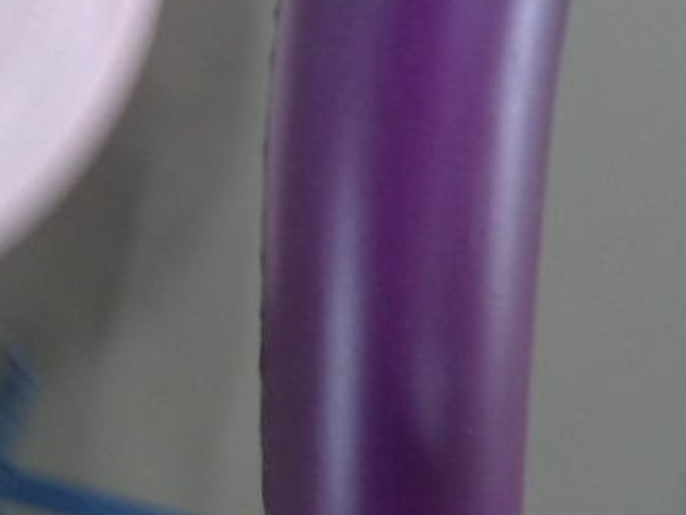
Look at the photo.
The distance between the lens and the point at (x=515, y=118) is 12.3 cm.
The estimated distance from the point at (x=145, y=361) to the point at (x=479, y=13) is 19.0 cm.
Measured from the camera, the point at (x=145, y=361) is 28.3 cm away.
